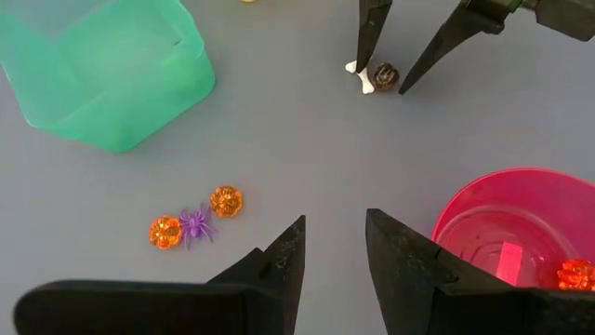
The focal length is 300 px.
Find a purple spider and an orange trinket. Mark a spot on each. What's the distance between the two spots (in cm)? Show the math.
Purple spider: pixel (195, 220), depth ≈ 22.4 cm
Orange trinket: pixel (165, 229), depth ≈ 22.0 cm
Difference in the image plane ≈ 2.2 cm
Depth difference = 22.4 - 22.0 = 0.4 cm
Straight-line distance = √(difference in the image plane² + depth difference²) = √(2.2² + 0.4²) = 2.2 cm
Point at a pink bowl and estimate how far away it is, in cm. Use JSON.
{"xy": [515, 226], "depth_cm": 20.1}
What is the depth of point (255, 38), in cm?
27.7
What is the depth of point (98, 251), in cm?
22.8
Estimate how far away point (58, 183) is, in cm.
24.9
